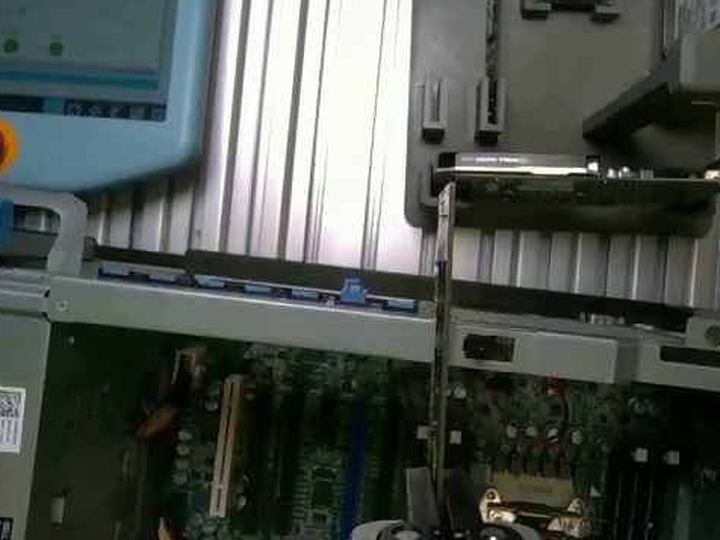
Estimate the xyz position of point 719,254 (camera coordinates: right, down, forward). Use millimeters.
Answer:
(246, -10, 394)

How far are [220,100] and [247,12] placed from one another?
64 mm

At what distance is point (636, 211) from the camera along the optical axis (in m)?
0.39

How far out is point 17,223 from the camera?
410 mm

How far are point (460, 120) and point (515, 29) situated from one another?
2.83 inches

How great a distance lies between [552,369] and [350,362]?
177 mm

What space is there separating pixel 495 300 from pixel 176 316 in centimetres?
21.7

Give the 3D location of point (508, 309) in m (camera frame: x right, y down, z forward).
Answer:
(0.096, 0.025, 0.381)

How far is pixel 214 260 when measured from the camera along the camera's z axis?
0.39 meters

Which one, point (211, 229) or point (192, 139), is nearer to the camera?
point (192, 139)

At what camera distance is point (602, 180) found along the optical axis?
31.1cm

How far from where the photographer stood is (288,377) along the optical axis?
388 millimetres

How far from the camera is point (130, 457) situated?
339mm

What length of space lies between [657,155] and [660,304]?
0.327 feet

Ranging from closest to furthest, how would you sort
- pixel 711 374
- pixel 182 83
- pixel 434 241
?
pixel 711 374 → pixel 182 83 → pixel 434 241

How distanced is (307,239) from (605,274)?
205mm

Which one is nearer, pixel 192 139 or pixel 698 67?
pixel 698 67

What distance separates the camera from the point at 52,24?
377 mm

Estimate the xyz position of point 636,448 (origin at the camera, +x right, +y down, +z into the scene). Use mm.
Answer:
(176, 114, 372)

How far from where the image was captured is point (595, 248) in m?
0.40

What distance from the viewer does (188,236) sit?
406mm

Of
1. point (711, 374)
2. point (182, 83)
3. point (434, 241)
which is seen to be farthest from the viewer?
point (434, 241)

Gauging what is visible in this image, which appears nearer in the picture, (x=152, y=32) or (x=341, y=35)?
(x=152, y=32)
